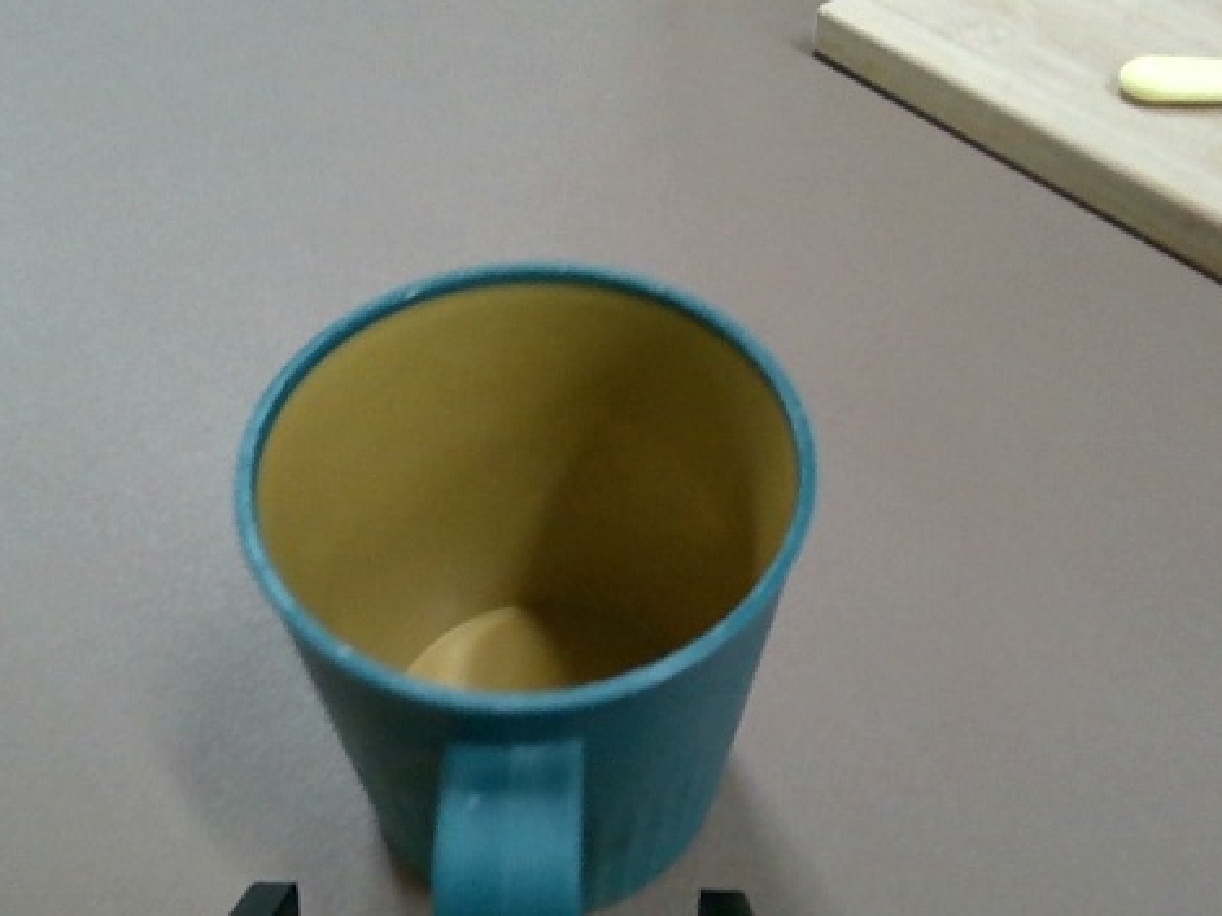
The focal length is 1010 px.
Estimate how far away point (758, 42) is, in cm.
39.5
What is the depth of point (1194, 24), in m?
0.37
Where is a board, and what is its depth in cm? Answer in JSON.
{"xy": [1202, 175], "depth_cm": 31.6}
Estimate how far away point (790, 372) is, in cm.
28.5
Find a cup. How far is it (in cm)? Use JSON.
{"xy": [530, 551], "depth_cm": 22.1}
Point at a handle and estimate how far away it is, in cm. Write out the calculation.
Pixel: (507, 901)
Edge pixels: (431, 897), (582, 897)
Apparent size = 582 - 431 = 151 px
True size ≈ 1.7 cm
Depth = focal length * true size / apparent size = 1010 * 1.7 / 151 = 11.4 cm
